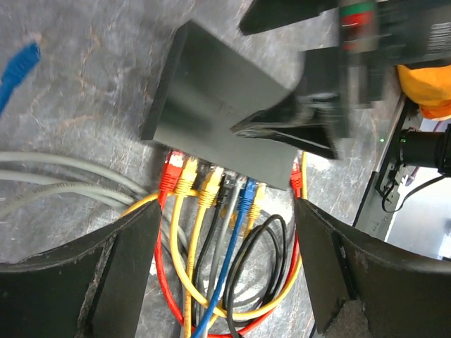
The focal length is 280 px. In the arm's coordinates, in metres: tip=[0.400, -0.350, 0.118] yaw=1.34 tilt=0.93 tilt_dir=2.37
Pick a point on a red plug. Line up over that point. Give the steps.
Red plug: at (173, 167)
Where the gripper would land: (164, 182)
Error right in the image ≈ 0.007 m
Error up in the image ≈ 0.012 m
Image right, in the arm's axes = (cos(yaw), sin(yaw)) = (cos(1.34), sin(1.34)) = (0.229, 0.973)
Image up, in the arm's axes = (-sin(yaw), cos(yaw)) = (-0.973, 0.229)
Move = error right × image right + error up × image up = 0.007 × (0.229, 0.973) + 0.012 × (-0.973, 0.229) = (-0.010, 0.010) m
Target = tip + move = (0.400, -0.350) + (-0.010, 0.010) = (0.390, -0.340) m
Length of the move = √((-0.010)² + 0.010²) = 0.014 m
Lined up before moving (within 0.02 m)? 0.014 < 0.02, so yes
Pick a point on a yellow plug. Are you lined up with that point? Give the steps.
Yellow plug: at (257, 204)
Where the gripper would land: (164, 182)
Error right in the image ≈ 0.100 m
Error up in the image ≈ -0.033 m
Image right, in the arm's axes = (cos(yaw), sin(yaw)) = (cos(1.34), sin(1.34)) = (0.229, 0.973)
Image up, in the arm's axes = (-sin(yaw), cos(yaw)) = (-0.973, 0.229)
Move = error right × image right + error up × image up = 0.100 × (0.229, 0.973) + (-0.033) × (-0.973, 0.229) = (0.055, 0.090) m
Target = tip + move = (0.400, -0.350) + (0.055, 0.090) = (0.455, -0.260) m
Length of the move = √(0.055² + 0.090²) = 0.105 m
Lined up (within 0.02 m)? 0.105 ≥ 0.02, so no
